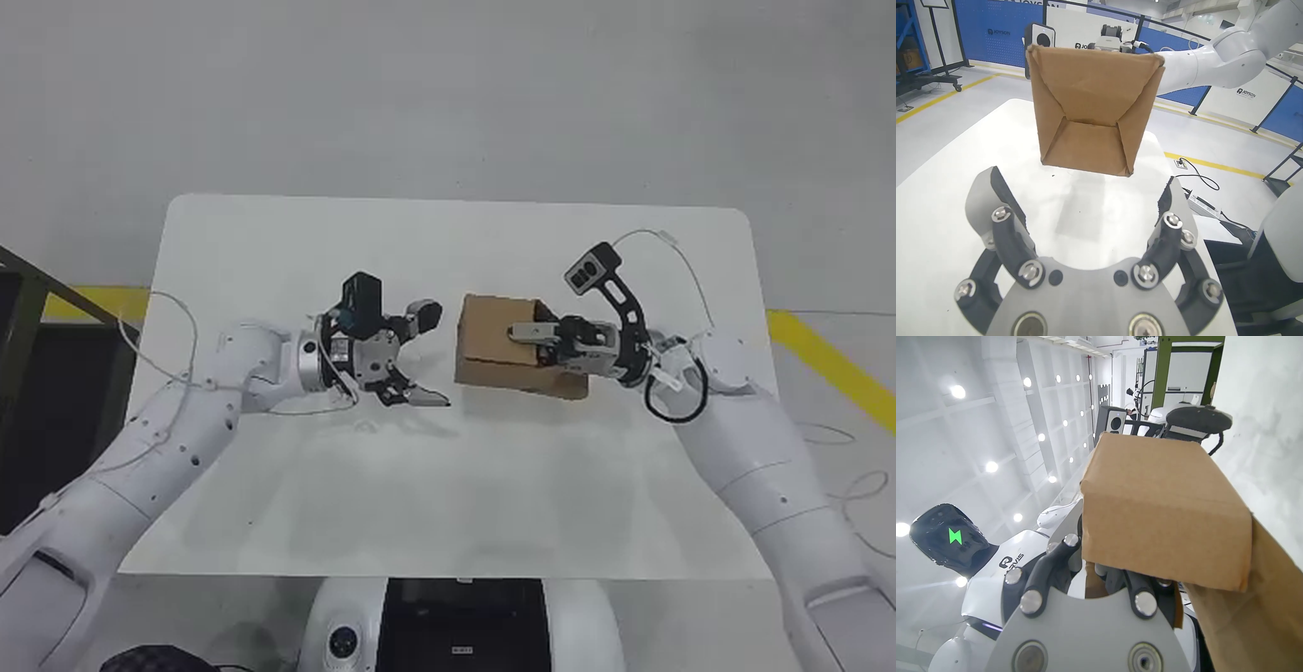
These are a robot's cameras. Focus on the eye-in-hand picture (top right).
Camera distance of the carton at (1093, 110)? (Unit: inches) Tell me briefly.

The estimated depth of the carton at (1093, 110) from the camera is 4.0 inches.

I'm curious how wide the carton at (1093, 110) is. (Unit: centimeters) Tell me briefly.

From the image, the width of the carton at (1093, 110) is estimated at 7.9 centimeters.

